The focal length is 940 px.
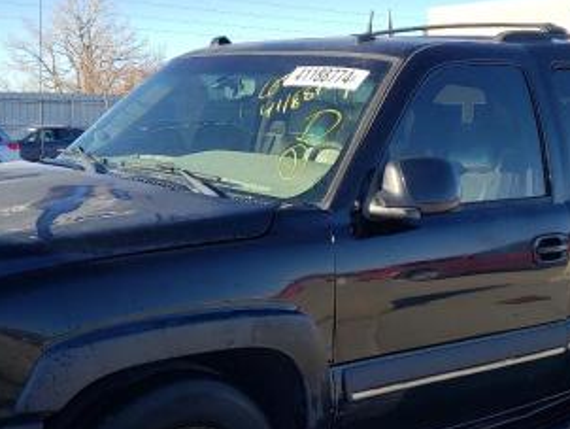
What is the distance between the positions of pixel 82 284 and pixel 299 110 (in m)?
1.34

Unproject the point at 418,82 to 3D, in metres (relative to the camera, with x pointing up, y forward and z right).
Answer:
(0.49, 3.56, 0.49)

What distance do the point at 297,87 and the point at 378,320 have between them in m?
1.00

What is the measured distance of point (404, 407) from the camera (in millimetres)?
3445

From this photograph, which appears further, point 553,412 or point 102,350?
point 553,412

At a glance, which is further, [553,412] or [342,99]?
[553,412]

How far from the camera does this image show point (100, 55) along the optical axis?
63.8 metres

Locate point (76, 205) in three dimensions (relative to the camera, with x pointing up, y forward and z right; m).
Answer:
(0.03, 3.08, -0.69)

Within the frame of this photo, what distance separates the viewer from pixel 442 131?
3.67 m

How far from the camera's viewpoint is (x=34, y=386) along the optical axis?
2.48 meters

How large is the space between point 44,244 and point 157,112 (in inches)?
61.7

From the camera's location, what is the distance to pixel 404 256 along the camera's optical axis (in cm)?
334

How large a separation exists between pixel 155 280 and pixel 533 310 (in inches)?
71.3

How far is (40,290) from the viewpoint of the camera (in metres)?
2.52

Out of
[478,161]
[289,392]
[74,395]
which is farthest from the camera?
[478,161]

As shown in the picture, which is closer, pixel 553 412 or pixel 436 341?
pixel 436 341

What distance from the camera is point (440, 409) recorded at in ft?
11.8

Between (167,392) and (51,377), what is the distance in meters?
0.38

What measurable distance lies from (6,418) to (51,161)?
1.80 m

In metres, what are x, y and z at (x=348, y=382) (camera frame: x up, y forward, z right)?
(-0.58, 3.22, 0.22)

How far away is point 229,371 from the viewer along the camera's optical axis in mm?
3047

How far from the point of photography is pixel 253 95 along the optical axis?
12.5 ft

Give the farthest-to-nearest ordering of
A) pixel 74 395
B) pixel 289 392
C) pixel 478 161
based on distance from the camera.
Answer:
pixel 478 161 → pixel 289 392 → pixel 74 395
